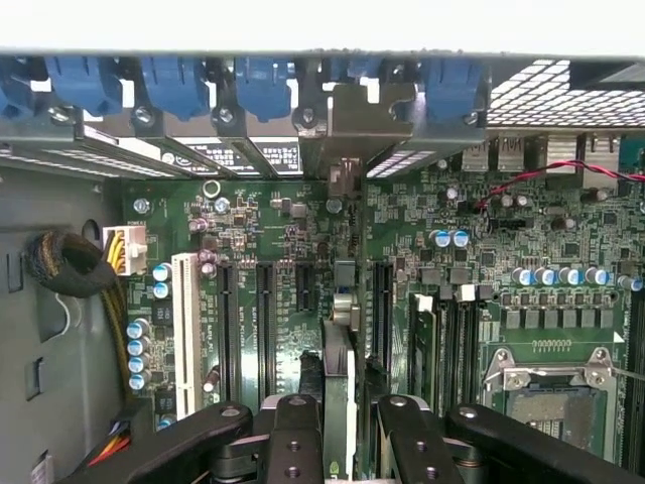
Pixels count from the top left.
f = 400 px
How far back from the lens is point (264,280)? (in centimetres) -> 21.0 centimetres
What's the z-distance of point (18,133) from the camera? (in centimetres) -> 9.6 centimetres
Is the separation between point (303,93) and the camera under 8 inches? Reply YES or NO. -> YES
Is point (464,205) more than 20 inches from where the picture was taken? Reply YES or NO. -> NO
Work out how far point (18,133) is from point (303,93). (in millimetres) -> 71 millimetres
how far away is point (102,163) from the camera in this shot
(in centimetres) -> 14.2 centimetres
